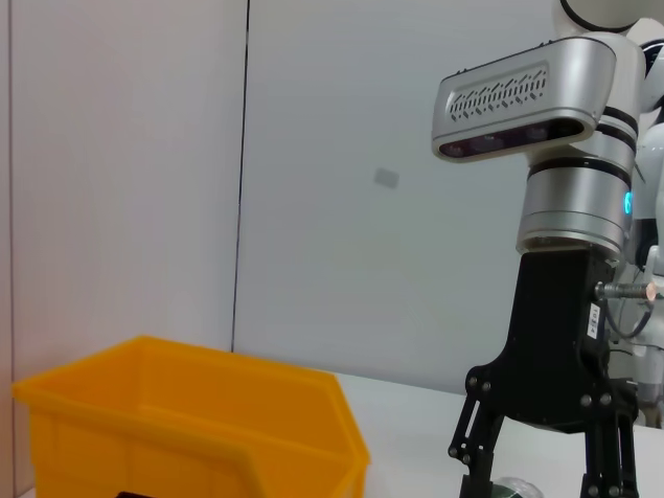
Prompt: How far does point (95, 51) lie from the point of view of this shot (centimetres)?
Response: 53.7 centimetres

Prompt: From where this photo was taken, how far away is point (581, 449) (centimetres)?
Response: 66.9 centimetres

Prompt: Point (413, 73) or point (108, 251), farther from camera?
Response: point (413, 73)

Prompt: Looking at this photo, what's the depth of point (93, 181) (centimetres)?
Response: 55.2 centimetres

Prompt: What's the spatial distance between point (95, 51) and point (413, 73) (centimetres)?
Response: 38.4 centimetres

